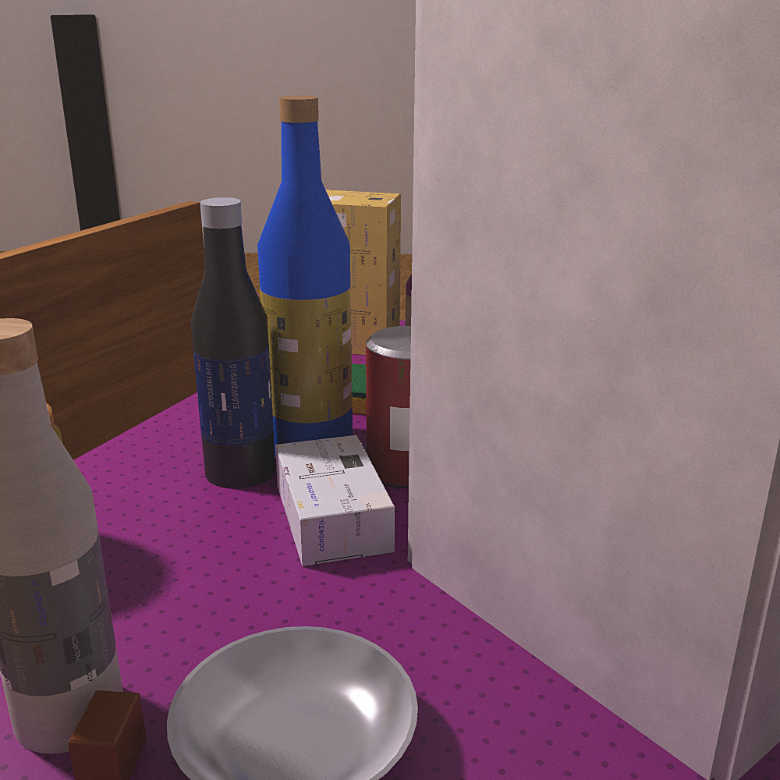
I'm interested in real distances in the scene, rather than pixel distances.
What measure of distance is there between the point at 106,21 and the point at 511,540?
3.695 metres

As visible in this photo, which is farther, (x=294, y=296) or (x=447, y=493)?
(x=294, y=296)

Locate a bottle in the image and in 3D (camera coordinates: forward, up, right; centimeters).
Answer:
(232,357), at (68.2, 2.5, -12.2)

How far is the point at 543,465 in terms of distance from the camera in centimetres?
49.5

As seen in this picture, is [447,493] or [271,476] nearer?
[447,493]

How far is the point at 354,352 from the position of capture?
100.3 centimetres

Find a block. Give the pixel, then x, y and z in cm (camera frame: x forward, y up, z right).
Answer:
(108, 737), at (43.8, -17.3, -14.0)

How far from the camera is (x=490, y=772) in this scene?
462mm

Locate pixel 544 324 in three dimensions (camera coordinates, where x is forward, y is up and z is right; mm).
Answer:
(467, 35, 82)

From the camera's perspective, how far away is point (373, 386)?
0.703 meters

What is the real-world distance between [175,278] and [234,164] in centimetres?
280.2

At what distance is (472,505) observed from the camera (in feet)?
1.821

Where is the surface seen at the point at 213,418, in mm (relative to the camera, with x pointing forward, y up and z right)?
(706, -23, -142)

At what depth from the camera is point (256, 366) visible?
695 mm

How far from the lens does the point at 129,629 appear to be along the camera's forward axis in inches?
22.26

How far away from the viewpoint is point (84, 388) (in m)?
1.094

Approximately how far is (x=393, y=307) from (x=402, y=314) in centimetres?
223.7

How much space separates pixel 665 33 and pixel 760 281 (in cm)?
11.2

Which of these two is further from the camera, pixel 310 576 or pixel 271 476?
pixel 271 476
